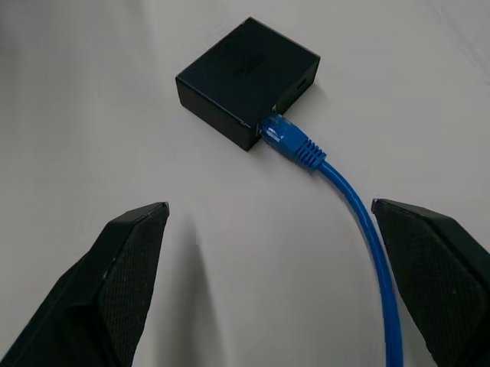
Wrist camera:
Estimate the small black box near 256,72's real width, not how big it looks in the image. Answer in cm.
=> The small black box near 256,72: about 5.6 centimeters.
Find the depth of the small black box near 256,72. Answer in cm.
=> 13.5 centimeters from the camera.
